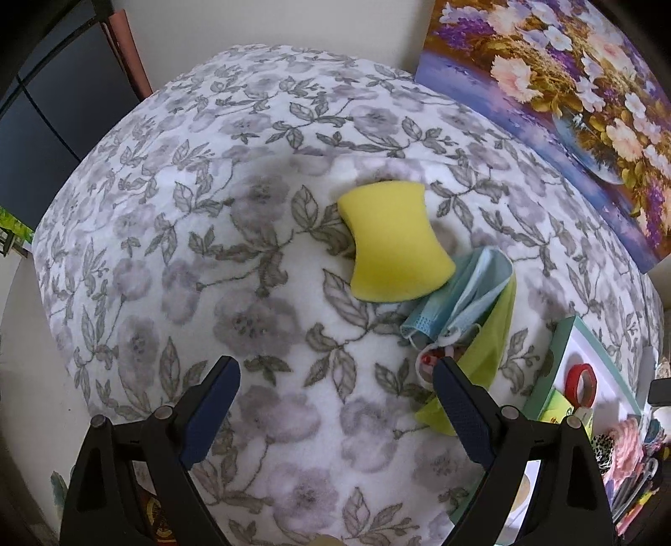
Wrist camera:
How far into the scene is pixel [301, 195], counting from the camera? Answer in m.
Approximately 0.240 m.
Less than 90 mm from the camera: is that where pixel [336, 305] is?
No.
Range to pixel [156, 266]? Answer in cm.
Approximately 21.8 cm.
